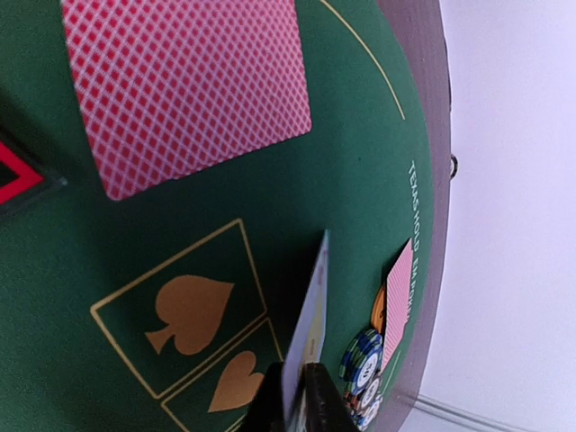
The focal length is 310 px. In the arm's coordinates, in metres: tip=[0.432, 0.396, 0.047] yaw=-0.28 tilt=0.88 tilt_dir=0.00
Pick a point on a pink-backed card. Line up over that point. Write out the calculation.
Pink-backed card: at (189, 85)
Spot straight below the gripper: (242, 346)
Gap right in the image ≈ -0.017 m
Gap up in the image ≈ 0.092 m
Image right, in the arm's axes = (cos(yaw), sin(yaw)) = (cos(-0.28), sin(-0.28)) = (0.961, -0.276)
Image up, in the arm's axes = (-sin(yaw), cos(yaw)) = (0.276, 0.961)
Move = gap right × image right + gap up × image up = -0.017 × (0.961, -0.276) + 0.092 × (0.276, 0.961) = (0.009, 0.093) m
New position = tip + move = (0.432, 0.396) + (0.009, 0.093) = (0.441, 0.489) m
Length of the move = √(0.009² + 0.093²) = 0.093 m
Lined up before moving (within 0.02 m)? 0.093 ≥ 0.02, so no
